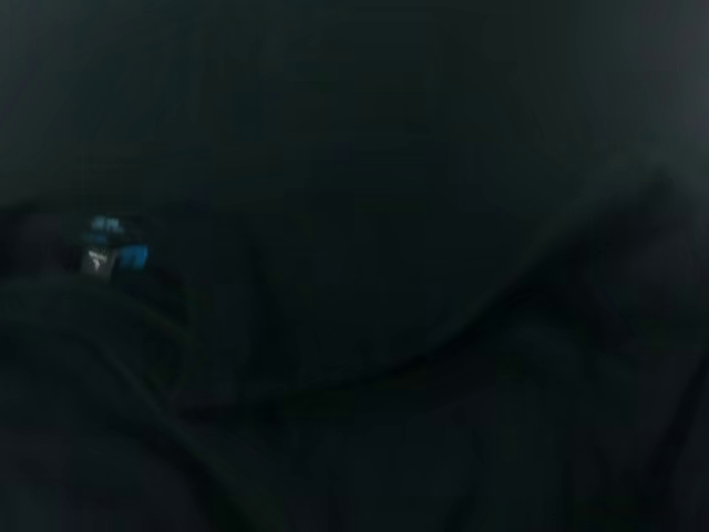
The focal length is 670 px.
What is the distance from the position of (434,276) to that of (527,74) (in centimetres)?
9.9

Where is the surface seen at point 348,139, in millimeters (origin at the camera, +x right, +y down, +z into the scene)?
(-6, -61, 320)

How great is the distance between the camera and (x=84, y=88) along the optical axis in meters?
0.41

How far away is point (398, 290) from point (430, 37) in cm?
13.0

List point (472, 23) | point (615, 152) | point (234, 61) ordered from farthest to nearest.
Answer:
point (234, 61), point (472, 23), point (615, 152)

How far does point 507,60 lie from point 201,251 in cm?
16.8

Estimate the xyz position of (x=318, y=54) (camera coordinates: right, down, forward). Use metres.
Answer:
(-0.022, -0.110, 0.349)

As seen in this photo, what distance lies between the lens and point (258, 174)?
1.089ft

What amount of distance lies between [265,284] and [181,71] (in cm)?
15.7

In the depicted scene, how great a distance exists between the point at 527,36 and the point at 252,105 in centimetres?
14.3

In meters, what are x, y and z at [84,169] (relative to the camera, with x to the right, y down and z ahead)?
(-0.156, -0.055, 0.381)

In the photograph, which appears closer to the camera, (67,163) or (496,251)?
(496,251)

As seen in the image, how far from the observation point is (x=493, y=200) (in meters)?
0.28

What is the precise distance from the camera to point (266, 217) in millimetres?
320

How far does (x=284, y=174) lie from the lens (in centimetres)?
32.6

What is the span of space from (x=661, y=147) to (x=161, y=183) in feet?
0.79

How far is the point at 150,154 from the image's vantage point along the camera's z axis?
367mm

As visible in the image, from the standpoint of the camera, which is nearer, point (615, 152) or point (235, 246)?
point (615, 152)

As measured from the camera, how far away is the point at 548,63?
0.29 metres

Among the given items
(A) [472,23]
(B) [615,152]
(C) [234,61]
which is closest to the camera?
(B) [615,152]

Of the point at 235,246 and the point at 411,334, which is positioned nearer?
the point at 411,334

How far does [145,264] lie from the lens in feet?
1.09

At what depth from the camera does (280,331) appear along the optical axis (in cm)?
29.3
